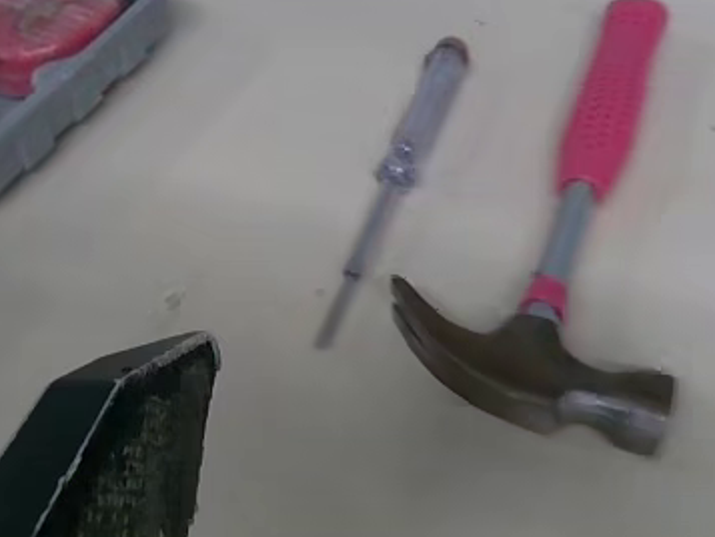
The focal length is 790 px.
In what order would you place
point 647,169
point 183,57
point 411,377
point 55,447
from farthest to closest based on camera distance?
point 183,57
point 647,169
point 411,377
point 55,447

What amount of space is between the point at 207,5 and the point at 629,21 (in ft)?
0.532

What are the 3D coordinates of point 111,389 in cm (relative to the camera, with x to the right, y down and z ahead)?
(-2.3, 1.1, 7.3)

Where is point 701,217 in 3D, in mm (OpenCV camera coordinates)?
(103, -16, 229)

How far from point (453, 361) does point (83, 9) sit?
18.2 cm

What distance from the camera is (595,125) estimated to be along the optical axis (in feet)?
0.813

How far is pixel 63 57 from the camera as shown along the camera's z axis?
10.42 inches

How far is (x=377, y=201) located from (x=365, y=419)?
7.6cm

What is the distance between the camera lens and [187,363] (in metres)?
0.092

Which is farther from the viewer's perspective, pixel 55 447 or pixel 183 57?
pixel 183 57

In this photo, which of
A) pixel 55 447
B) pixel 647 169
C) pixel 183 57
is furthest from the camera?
pixel 183 57

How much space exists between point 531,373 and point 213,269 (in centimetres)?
9.3

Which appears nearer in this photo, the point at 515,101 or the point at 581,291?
the point at 581,291

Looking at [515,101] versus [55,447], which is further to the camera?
[515,101]

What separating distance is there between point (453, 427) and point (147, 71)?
0.179 m

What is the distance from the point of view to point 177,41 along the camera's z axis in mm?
302

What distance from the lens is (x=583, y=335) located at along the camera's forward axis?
20.3 centimetres

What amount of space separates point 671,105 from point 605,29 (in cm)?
3.9

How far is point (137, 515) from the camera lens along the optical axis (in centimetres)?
7.3

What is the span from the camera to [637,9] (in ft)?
0.926

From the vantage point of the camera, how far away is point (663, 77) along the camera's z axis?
27.4 cm

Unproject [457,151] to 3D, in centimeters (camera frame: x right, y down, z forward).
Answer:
(3.2, -3.8, 25.3)

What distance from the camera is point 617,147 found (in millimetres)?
241
